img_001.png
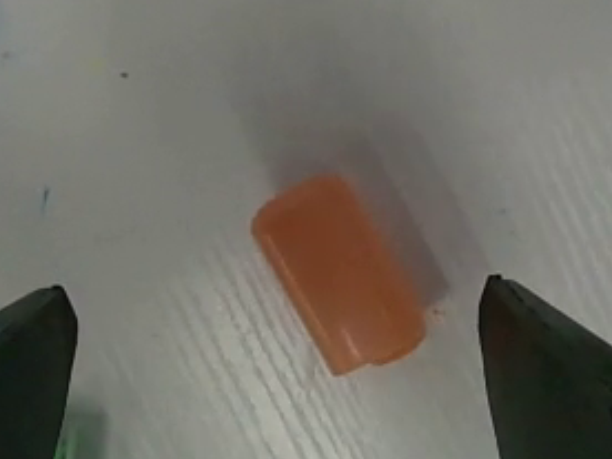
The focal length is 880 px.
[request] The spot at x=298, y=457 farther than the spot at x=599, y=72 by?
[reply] roughly 33 mm
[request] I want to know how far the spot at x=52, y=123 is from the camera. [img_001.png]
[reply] roughly 217 mm
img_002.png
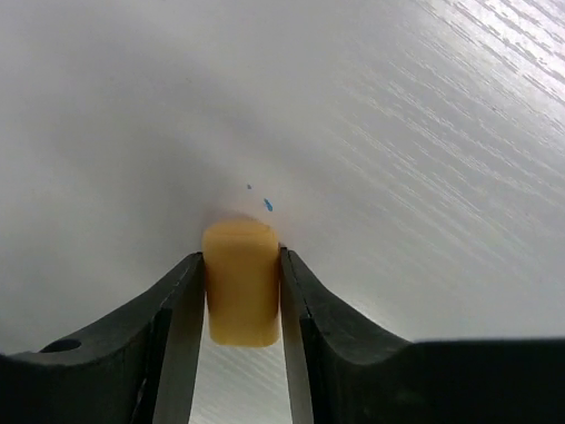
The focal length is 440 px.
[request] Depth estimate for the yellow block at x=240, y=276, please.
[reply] roughly 132 mm
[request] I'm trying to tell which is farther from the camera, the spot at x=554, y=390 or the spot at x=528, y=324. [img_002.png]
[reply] the spot at x=528, y=324
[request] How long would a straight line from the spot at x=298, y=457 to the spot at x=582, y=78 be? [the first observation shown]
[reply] roughly 110 mm
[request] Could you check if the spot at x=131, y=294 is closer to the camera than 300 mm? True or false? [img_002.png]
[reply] true
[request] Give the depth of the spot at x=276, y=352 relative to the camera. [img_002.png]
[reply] roughly 164 mm
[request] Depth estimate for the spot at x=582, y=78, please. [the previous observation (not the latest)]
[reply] roughly 182 mm
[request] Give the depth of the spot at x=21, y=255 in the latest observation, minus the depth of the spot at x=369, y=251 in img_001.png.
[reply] -28 mm
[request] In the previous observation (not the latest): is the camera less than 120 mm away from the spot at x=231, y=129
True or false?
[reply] false
